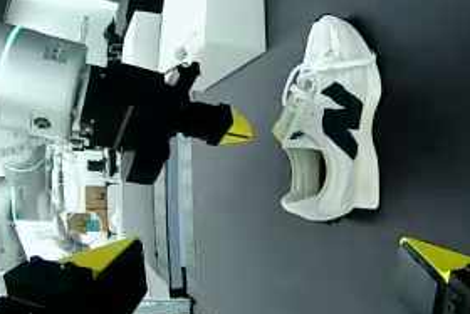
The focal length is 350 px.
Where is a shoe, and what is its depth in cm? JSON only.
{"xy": [323, 130], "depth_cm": 42.8}
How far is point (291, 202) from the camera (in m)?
0.44
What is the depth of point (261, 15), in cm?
74.0
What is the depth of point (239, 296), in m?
0.78
